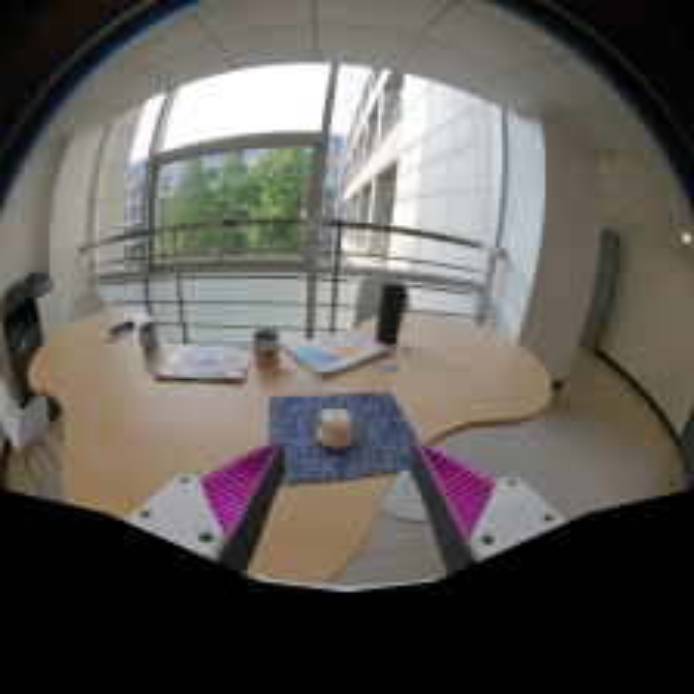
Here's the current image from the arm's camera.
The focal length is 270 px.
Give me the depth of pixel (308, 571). About 27.3 cm.
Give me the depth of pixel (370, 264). About 209.0 cm.
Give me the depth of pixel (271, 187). About 175.4 cm.
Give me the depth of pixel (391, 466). About 47.1 cm.
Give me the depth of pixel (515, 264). About 184.1 cm.
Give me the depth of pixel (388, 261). About 214.5 cm.
